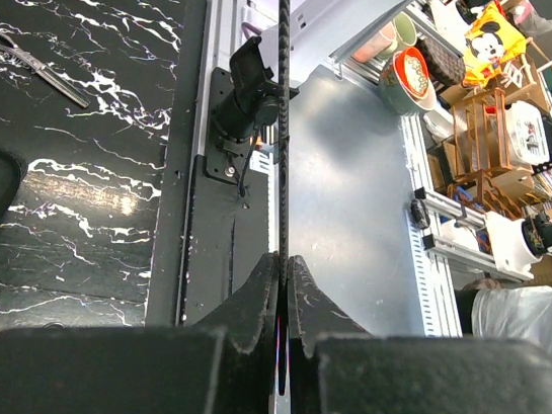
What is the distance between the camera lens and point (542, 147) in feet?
7.67

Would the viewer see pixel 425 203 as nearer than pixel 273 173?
No

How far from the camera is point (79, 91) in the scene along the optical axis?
1.597 ft

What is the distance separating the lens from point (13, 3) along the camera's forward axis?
1.579 feet

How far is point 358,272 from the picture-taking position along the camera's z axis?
2.170ft

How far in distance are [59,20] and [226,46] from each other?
10.16 inches

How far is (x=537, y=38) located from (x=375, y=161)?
4.29 metres

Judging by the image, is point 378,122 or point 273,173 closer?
point 273,173

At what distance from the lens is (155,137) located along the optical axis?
0.53 meters

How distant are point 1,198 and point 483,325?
3.148 ft

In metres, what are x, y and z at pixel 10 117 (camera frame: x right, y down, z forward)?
(-0.285, -0.096, 0.430)

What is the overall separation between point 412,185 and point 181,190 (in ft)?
1.81

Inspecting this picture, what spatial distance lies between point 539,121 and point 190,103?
100.61 inches

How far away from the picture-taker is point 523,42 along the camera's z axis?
3066 mm

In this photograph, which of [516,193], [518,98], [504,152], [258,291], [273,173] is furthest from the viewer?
[518,98]

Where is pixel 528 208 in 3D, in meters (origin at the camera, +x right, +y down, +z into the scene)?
(1.996, 0.008, 3.045)

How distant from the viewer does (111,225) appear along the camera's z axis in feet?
1.48

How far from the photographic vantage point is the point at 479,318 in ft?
3.02

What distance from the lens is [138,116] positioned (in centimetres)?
52.4

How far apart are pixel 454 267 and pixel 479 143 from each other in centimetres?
194.3

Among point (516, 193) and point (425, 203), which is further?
point (516, 193)

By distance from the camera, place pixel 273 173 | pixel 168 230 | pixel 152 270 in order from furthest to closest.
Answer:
pixel 273 173 > pixel 168 230 > pixel 152 270

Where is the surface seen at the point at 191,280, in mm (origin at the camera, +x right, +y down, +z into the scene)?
(-102, 90, 480)
